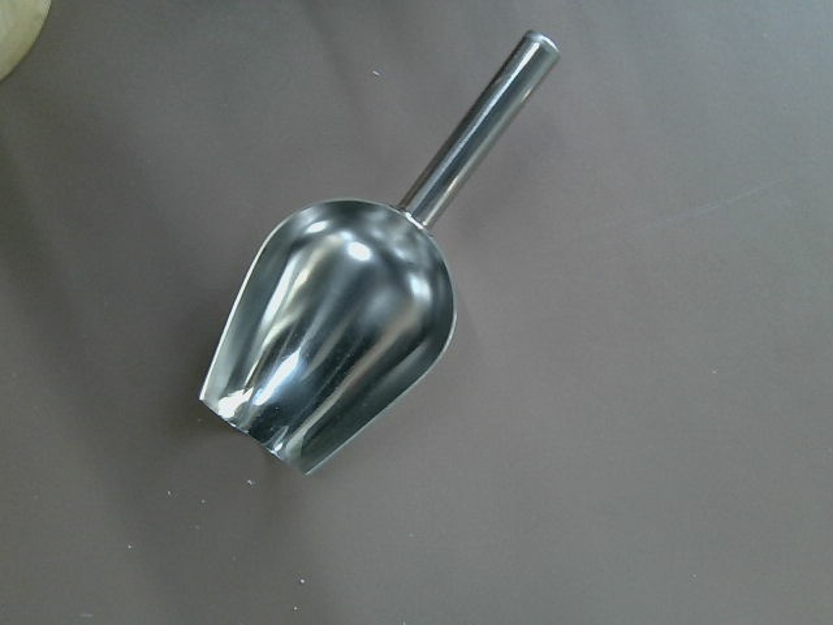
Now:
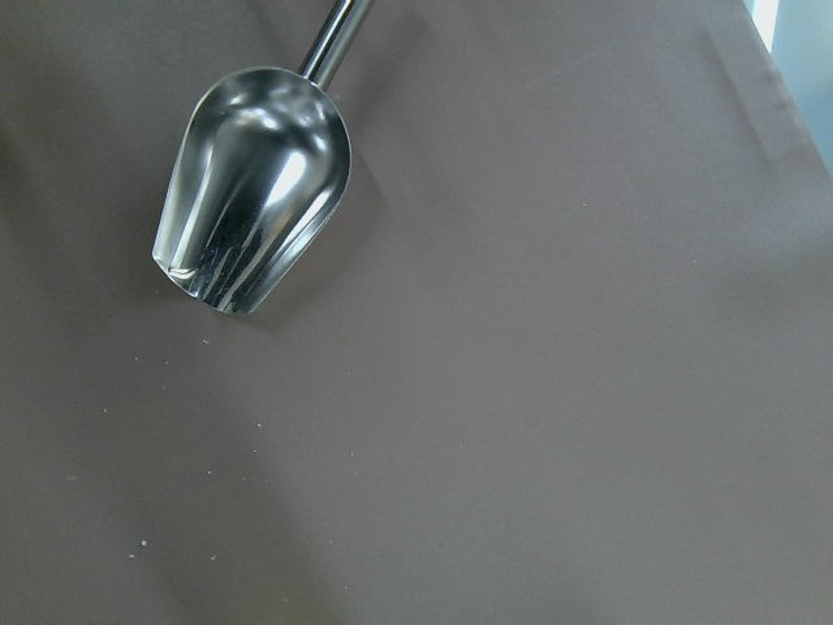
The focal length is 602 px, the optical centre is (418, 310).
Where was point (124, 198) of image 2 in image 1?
[169, 302]
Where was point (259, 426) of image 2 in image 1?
[306, 583]
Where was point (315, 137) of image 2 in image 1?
[414, 275]
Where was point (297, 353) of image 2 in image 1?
[358, 506]
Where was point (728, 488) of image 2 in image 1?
out of view
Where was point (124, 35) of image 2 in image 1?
[184, 98]
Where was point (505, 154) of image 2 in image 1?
[637, 296]
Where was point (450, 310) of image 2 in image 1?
[545, 475]
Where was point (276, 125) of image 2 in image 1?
[368, 252]
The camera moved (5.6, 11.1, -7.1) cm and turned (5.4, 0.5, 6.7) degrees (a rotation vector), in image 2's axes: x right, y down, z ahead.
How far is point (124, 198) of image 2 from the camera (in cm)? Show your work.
In image 1: (169, 302)
Lens distortion: small
Corrected for the turn = (169, 302) rotated by (-5.4, -0.5, -6.7) degrees = (166, 389)
Shift in y = 389 − 198 = 191 px
Pixels from centre = 389 − 310 = 79 px
Depth = (focal length × move down − pixels from centre × move ahead) / shift = (602 × 11.1 − 79 × (-7.1)) / 191 = (6682.2 − (-560.9)) / 191 = 7243.1 / 191 = 37.9 cm
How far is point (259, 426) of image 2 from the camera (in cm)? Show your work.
In image 1: (306, 583)
Lens distortion: small
Corrected for the turn = (306, 583) rotated by (-5.4, -0.5, -6.7) degrees = (333, 667)
Shift in y = 667 − 426 = 241 px
Pixels from centre = 667 − 310 = 357 px
Depth = (focal length × move down − pixels from centre × move ahead) / shift = (602 × 11.1 − 357 × (-7.1)) / 241 = (6682.2 − (-2534.7)) / 241 = 9216.9 / 241 = 38.2 cm
